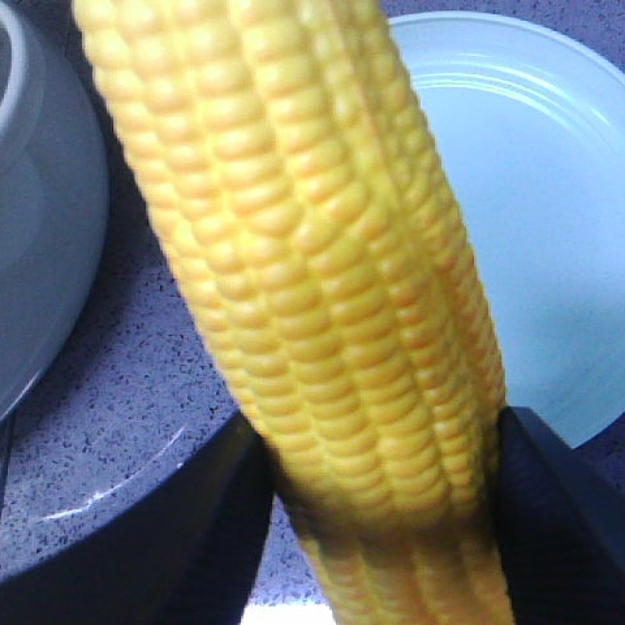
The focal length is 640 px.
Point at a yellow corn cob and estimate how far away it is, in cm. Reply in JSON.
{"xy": [272, 124], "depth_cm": 7.9}
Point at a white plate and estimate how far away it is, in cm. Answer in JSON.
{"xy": [567, 168], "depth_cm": 26.8}
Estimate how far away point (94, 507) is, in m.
0.255
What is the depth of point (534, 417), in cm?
11.2
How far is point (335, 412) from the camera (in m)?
0.096
